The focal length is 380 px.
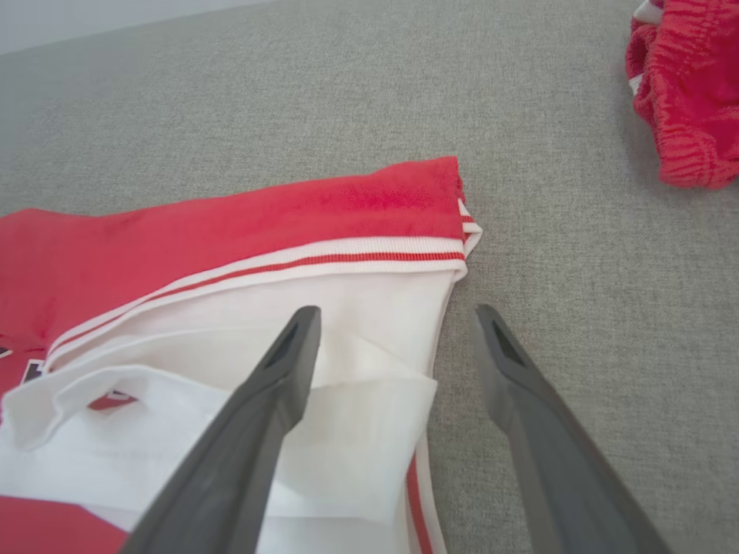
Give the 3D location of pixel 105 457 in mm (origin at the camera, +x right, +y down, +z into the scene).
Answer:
(-83, 57, 123)

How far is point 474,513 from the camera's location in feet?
0.38

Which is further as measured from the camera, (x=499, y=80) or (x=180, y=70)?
(x=180, y=70)

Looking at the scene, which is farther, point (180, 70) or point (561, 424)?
point (180, 70)

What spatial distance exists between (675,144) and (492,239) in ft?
0.23

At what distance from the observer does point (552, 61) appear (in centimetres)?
18.2

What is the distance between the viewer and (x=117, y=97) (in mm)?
259

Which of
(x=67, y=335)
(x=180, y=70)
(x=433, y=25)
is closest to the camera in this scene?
(x=67, y=335)

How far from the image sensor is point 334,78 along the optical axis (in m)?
0.21

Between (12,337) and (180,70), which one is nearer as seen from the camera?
(12,337)

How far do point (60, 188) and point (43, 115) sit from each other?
99 mm

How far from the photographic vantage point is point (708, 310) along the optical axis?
0.383ft

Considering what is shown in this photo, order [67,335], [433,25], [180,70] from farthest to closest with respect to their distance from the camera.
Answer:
[180,70], [433,25], [67,335]

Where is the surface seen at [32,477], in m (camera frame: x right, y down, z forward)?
(-0.108, 0.064, 0.125)

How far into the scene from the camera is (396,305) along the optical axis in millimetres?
128

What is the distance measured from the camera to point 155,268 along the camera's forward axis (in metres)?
0.15

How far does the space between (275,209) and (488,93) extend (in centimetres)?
11.8

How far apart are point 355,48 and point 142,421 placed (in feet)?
0.70

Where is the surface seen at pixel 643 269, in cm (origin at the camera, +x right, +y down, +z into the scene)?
(9.9, -0.3, 12.7)

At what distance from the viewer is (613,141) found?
0.15 meters

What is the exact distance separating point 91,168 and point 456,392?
23.7 centimetres

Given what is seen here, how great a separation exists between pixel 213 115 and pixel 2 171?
15.5 centimetres

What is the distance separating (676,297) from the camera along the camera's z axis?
121 mm
